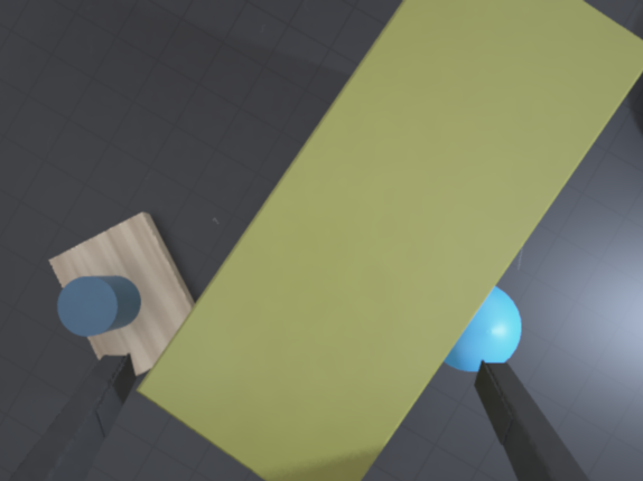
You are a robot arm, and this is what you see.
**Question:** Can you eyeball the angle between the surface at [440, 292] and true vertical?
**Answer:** 90°.

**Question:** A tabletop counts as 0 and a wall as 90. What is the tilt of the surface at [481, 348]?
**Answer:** 22°.

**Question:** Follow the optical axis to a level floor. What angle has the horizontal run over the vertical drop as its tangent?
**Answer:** 4°.

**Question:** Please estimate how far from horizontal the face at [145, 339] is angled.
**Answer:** 0°.

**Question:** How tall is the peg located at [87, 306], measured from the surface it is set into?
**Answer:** 0.9 in.

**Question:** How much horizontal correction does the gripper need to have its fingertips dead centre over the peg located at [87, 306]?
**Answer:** 3.7 in.

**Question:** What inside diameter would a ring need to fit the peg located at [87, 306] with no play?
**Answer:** 1.0 in.

